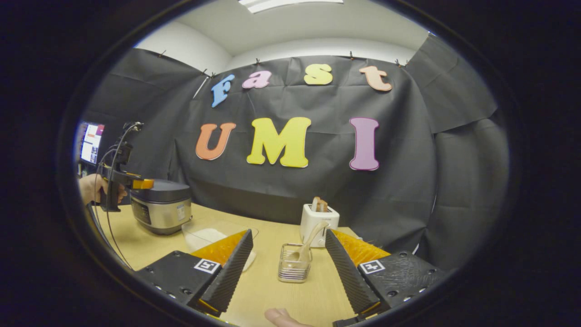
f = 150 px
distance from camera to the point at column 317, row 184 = 29 in.
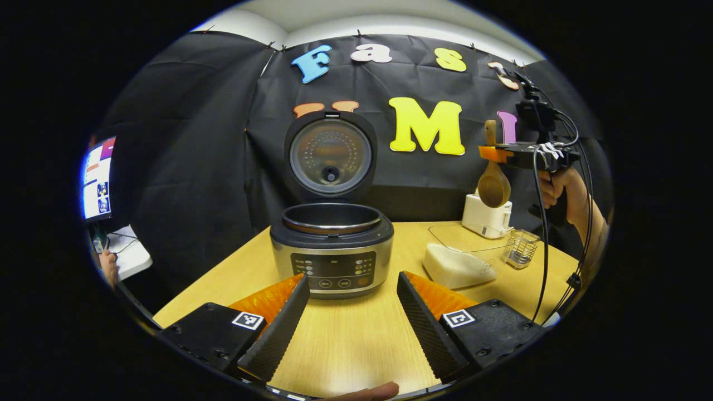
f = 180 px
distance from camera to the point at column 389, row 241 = 10 in.
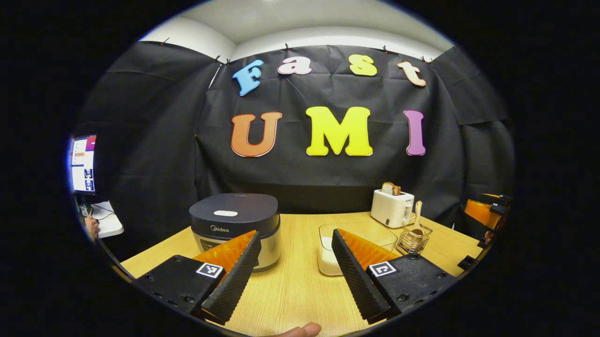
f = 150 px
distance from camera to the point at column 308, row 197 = 29 in.
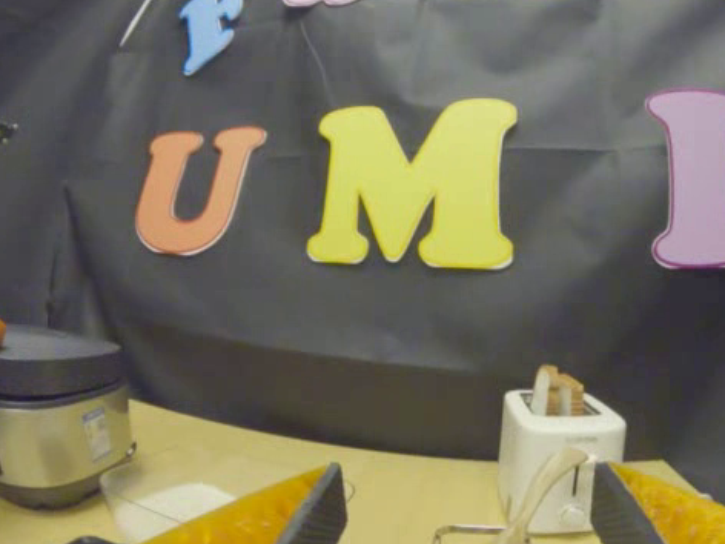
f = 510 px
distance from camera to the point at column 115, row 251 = 41 in.
